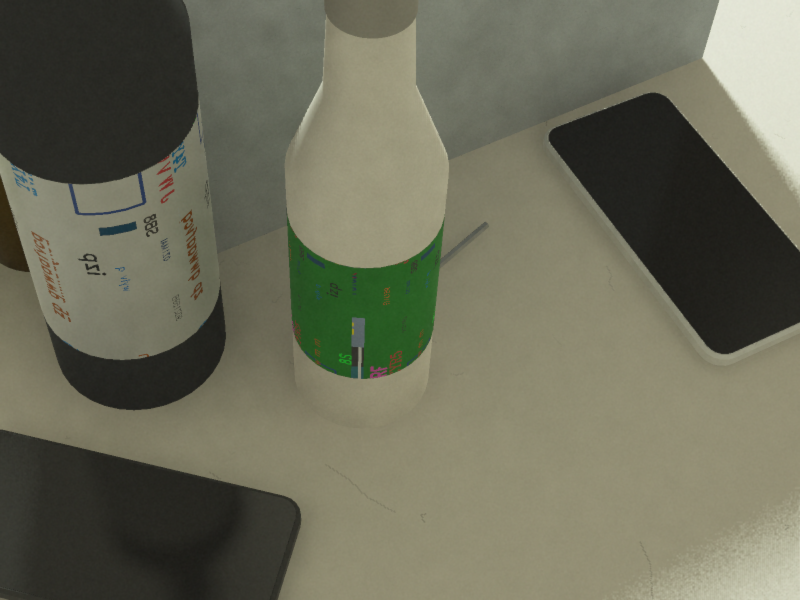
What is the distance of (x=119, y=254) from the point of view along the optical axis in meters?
0.502

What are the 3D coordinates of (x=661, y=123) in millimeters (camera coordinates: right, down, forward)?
(133, -90, 691)

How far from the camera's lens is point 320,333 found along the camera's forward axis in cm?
53.9

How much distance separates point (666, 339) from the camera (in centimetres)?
62.3

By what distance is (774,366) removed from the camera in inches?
24.26

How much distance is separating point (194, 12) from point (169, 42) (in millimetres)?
75

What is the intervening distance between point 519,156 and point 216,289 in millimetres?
191

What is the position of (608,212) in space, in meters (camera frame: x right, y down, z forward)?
(0.101, -0.042, 0.655)

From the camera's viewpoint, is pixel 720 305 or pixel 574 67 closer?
pixel 720 305

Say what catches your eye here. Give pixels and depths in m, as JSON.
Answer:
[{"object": "phone", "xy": [684, 225], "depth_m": 0.652}]

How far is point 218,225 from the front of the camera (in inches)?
24.67

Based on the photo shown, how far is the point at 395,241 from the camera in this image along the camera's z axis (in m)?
0.486

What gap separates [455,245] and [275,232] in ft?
0.284

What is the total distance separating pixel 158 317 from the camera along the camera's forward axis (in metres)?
0.541

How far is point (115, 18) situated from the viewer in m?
0.431

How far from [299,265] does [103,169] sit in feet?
0.287

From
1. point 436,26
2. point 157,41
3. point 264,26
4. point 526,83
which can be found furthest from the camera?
point 526,83

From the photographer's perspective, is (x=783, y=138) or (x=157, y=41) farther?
(x=783, y=138)
